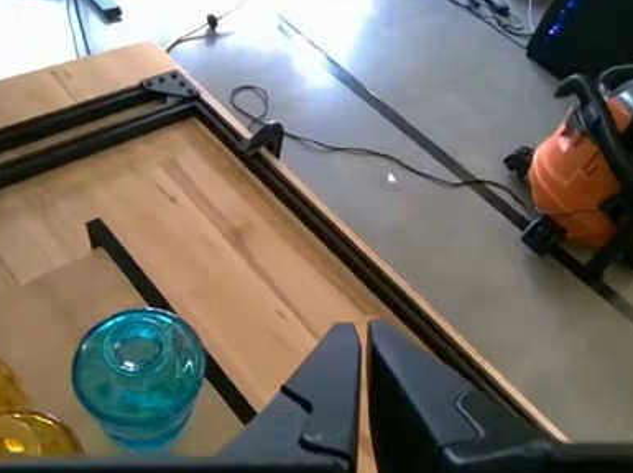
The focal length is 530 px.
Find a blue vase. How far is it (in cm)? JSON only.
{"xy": [138, 370], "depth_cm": 27.1}
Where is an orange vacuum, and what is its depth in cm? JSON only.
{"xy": [623, 171], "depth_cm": 159.4}
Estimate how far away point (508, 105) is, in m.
2.480
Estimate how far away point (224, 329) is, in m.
0.559
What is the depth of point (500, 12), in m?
3.047
